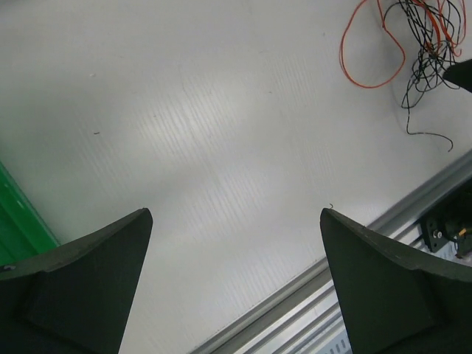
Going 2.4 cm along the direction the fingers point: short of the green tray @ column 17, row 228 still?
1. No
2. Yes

2

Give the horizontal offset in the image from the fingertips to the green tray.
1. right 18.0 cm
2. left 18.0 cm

2

